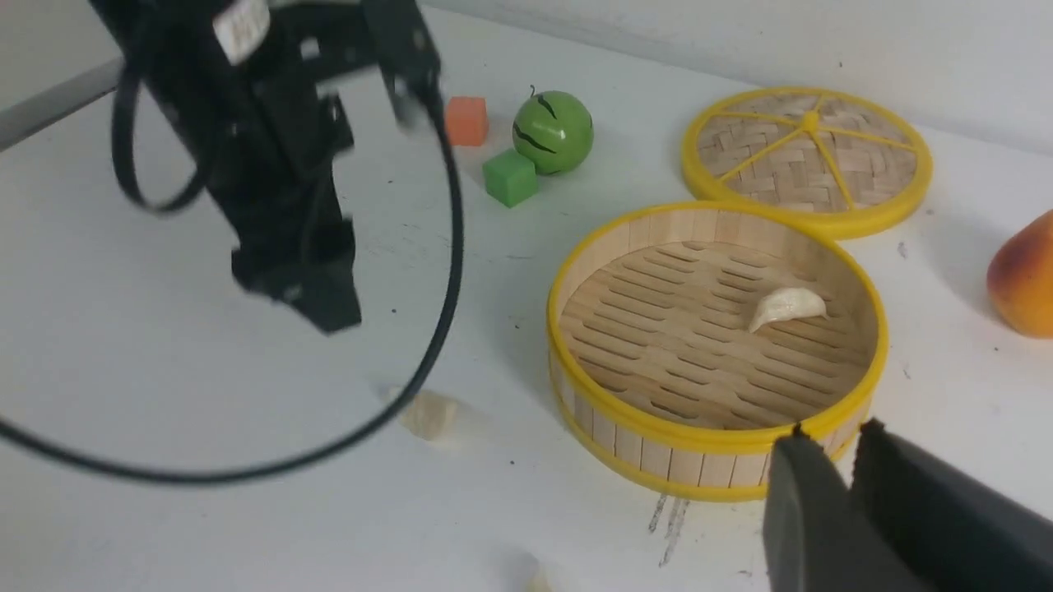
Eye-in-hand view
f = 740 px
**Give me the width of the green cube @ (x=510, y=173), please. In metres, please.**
Looks like 0.051 metres.

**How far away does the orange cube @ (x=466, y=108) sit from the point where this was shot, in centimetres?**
Its depth is about 72.9 centimetres.

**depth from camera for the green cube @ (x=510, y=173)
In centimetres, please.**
Its depth is about 66.6 centimetres.

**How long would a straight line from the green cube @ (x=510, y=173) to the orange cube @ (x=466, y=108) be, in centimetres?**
Around 10.8 centimetres.

